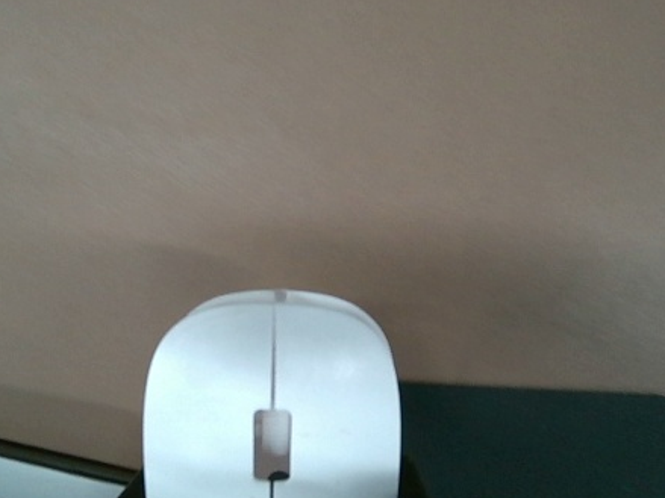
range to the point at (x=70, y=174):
196 mm.
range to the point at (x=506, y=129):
197 mm.
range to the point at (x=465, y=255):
198 mm.
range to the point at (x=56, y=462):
194 mm.
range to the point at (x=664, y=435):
201 mm.
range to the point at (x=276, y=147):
197 mm.
